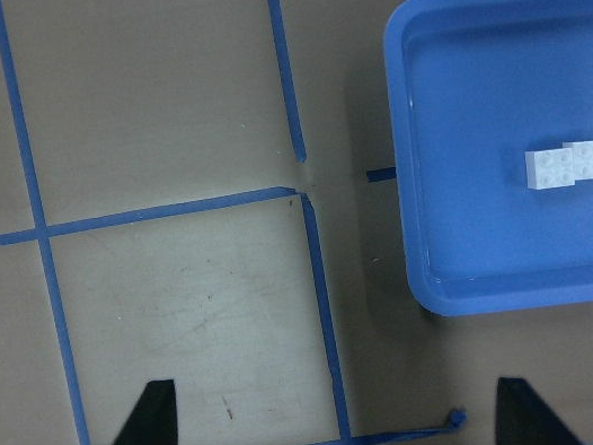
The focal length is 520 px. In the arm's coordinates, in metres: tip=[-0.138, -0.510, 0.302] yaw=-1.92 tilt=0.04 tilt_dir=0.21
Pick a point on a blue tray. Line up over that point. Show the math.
Blue tray: at (504, 70)
Spot straight below the gripper: (319, 233)
Error right in the image ≈ 0.163 m
Error up in the image ≈ 0.142 m
Image right, in the arm's axes = (cos(yaw), sin(yaw)) = (cos(-1.92), sin(-1.92)) = (-0.342, -0.940)
Image up, in the arm's axes = (-sin(yaw), cos(yaw)) = (0.940, -0.342)
Move = error right × image right + error up × image up = 0.163 × (-0.342, -0.940) + 0.142 × (0.940, -0.342) = (0.078, -0.202) m
Goal = tip + move = (-0.138, -0.510) + (0.078, -0.202) = (-0.060, -0.712) m
Distance to move = √(0.078² + (-0.202)²) = 0.217 m
Lined up already (within 0.02 m)? 0.217 ≥ 0.02, so no
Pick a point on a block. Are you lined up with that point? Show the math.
Block: at (549, 168)
Spot straight below the gripper: (319, 233)
Error right in the image ≈ 0.195 m
Error up in the image ≈ 0.057 m
Image right, in the arm's axes = (cos(yaw), sin(yaw)) = (cos(-1.92), sin(-1.92)) = (-0.342, -0.940)
Image up, in the arm's axes = (-sin(yaw), cos(yaw)) = (0.940, -0.342)
Move = error right × image right + error up × image up = 0.195 × (-0.342, -0.940) + 0.057 × (0.940, -0.342) = (-0.013, -0.203) m
Goal = tip + move = (-0.138, -0.510) + (-0.013, -0.203) = (-0.151, -0.713) m
Distance to move = √((-0.013)² + (-0.203)²) = 0.203 m
Lined up (within 0.02 m)? 0.203 ≥ 0.02, so no
